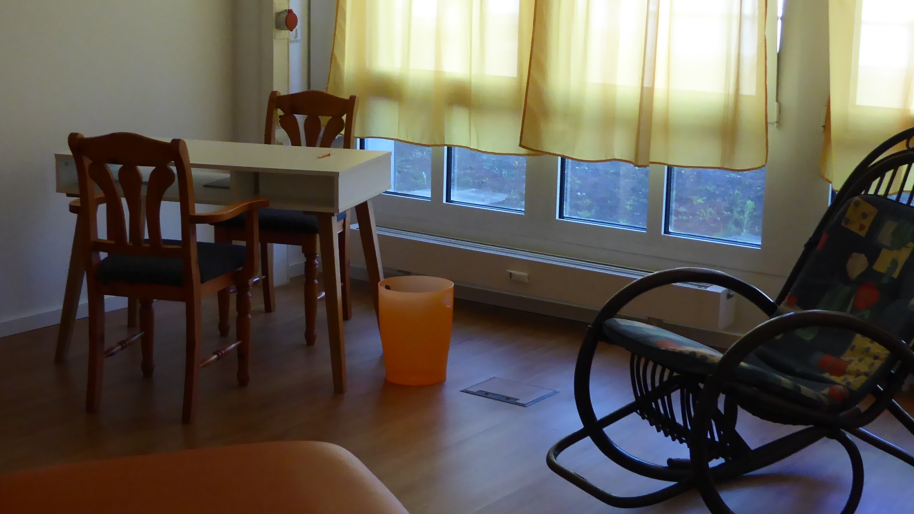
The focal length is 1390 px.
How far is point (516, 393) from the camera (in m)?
4.927
